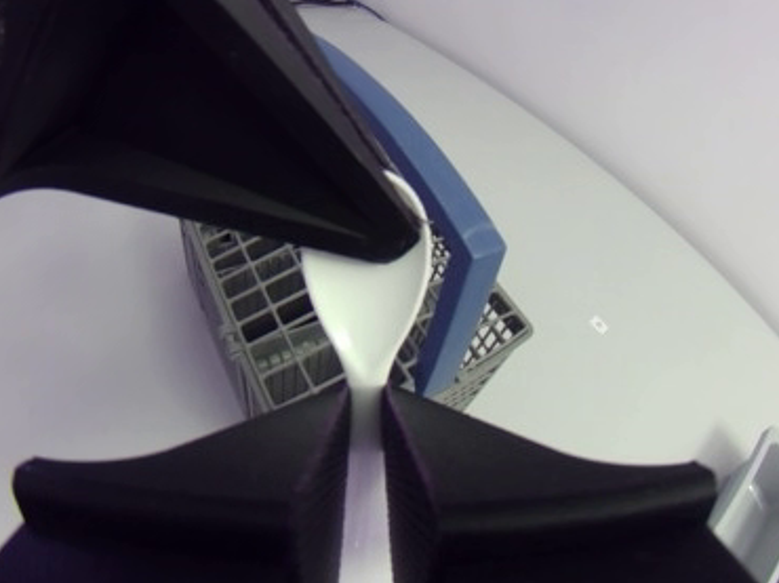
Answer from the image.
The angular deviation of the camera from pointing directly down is 40 deg.
